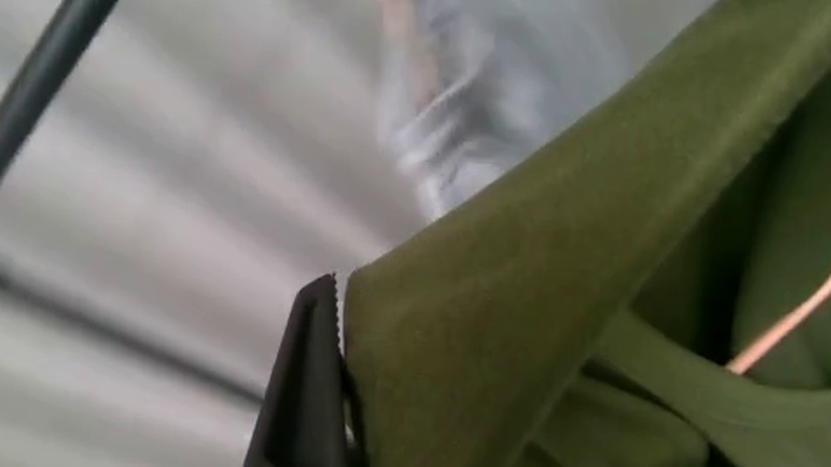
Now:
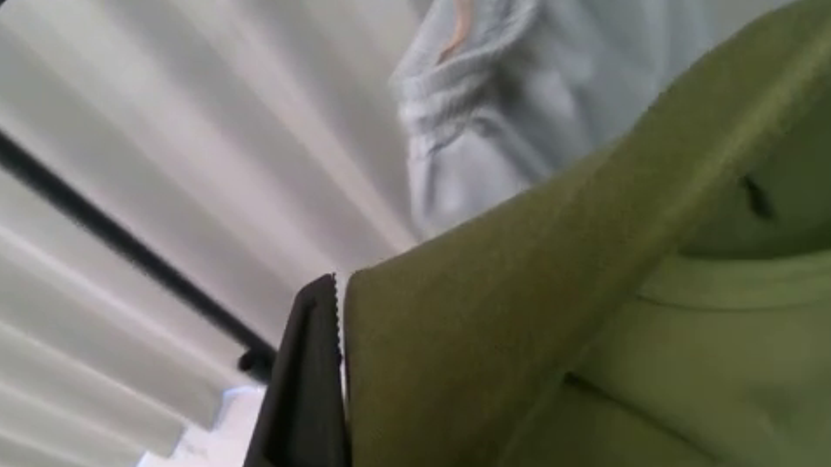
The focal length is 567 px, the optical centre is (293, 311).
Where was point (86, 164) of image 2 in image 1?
[107, 283]
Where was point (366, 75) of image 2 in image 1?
[346, 139]
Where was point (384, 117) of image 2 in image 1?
[371, 178]
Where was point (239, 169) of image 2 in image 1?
[249, 253]
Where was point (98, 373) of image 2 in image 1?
out of view
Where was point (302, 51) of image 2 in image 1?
[281, 133]
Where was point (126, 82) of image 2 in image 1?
[128, 200]
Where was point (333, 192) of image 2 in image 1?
[342, 252]
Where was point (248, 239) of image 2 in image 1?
[272, 316]
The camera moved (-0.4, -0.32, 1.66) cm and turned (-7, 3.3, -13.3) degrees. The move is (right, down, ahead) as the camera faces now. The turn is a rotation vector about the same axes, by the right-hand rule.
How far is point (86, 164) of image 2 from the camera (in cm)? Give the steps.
Same point in image 1: (107, 283)
Lens distortion: small
Corrected for the turn = (107, 283) rotated by (7, -3.3, 13.3) degrees = (87, 164)
Disparity in x = 87 - 86 = 1 px, too small to triangulate
Estimated depth ~ 102.9 cm
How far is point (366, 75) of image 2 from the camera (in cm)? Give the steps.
Same point in image 1: (346, 139)
Lens distortion: small
Corrected for the turn = (346, 139) rotated by (7, -3.3, 13.3) degrees = (363, 76)
Disparity in x = 363 - 366 = -3 px, too small to triangulate
Estimated depth ~ 102.0 cm
